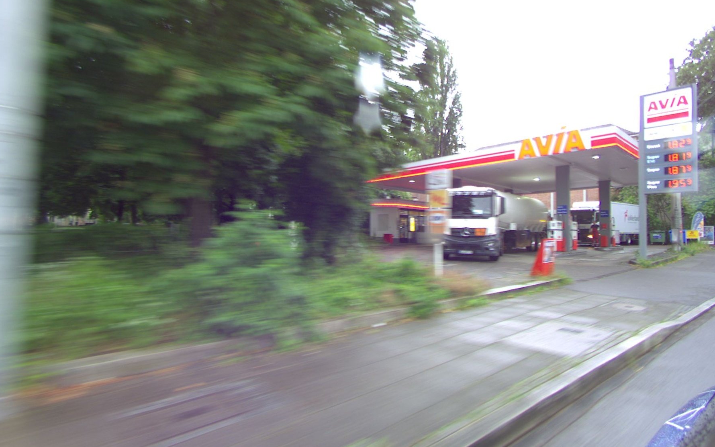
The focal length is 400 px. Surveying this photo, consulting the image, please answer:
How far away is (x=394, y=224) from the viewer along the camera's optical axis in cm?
3153

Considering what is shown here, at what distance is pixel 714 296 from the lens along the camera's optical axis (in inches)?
330

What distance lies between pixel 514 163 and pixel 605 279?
41.0ft

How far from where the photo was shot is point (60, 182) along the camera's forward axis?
28752 mm

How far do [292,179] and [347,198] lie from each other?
2700mm

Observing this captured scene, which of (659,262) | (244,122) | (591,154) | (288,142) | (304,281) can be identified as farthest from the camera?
(591,154)

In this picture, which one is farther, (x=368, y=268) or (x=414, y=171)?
(x=414, y=171)

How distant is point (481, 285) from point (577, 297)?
1982 mm

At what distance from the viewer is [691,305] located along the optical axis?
7.34 metres

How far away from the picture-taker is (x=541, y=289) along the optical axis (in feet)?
29.2

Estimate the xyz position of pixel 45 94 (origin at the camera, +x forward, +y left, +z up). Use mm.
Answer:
(4635, 3609, 1440)

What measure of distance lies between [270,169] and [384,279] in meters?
4.61

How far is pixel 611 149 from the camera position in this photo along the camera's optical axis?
18833 millimetres

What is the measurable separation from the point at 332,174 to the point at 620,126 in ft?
50.7

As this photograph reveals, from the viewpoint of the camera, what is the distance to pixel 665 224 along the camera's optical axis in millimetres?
39415

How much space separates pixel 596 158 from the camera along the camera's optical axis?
2080 cm

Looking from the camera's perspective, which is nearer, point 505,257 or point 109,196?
point 109,196

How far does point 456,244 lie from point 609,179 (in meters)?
16.5

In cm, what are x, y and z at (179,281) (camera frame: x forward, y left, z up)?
(441, 197, -62)

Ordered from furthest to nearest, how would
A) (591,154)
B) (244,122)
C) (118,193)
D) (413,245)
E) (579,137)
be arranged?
(591,154) > (579,137) > (413,245) > (118,193) > (244,122)

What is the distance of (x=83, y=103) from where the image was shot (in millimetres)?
5652

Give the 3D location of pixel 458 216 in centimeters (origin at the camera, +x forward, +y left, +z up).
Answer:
(1639, -418, 26)
